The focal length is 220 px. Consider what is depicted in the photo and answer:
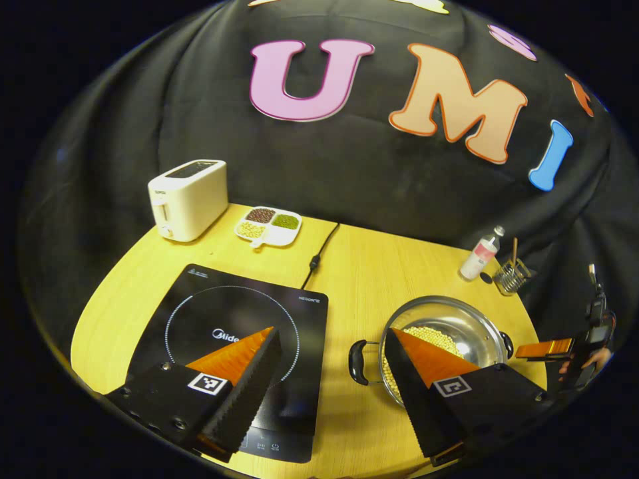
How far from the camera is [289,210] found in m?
0.619

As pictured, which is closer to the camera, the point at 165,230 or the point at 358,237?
the point at 165,230

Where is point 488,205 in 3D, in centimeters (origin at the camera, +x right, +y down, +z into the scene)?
(51.1, -12.1, 48.9)

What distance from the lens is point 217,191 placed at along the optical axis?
0.502 metres

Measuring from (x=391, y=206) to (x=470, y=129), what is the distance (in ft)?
1.085

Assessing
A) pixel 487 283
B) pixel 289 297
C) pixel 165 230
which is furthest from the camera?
pixel 487 283

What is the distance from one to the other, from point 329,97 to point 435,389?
560 mm

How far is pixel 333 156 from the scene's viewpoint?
49.1 centimetres

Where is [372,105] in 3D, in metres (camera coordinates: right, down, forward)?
(0.114, -0.350, 0.385)

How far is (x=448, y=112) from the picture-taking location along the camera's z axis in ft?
1.106

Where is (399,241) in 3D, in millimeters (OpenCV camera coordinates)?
(238, 7, 601)

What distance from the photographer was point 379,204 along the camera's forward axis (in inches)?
21.85

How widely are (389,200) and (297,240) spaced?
274mm

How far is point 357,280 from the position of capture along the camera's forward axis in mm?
460

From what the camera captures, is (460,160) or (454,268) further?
(454,268)

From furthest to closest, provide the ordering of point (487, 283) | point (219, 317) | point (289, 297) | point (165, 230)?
point (487, 283) → point (165, 230) → point (289, 297) → point (219, 317)

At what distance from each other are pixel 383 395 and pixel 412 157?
0.569 metres

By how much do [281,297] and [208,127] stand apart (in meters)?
0.554

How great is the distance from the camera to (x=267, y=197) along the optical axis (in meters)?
0.600

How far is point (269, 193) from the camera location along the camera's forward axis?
59.0 centimetres

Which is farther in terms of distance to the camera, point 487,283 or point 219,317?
point 487,283

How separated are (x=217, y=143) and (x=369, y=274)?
57.6 centimetres

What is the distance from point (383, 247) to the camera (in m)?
0.571
